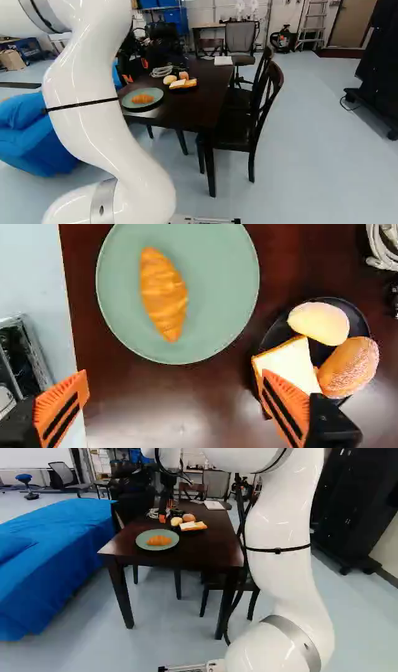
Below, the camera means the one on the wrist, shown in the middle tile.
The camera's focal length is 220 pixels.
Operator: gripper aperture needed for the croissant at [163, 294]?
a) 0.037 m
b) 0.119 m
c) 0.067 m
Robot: c
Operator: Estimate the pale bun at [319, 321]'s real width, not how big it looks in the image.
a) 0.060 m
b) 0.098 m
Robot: a
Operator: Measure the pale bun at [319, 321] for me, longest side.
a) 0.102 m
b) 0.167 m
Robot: a
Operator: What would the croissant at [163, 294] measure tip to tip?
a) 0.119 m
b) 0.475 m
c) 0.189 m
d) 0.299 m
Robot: a
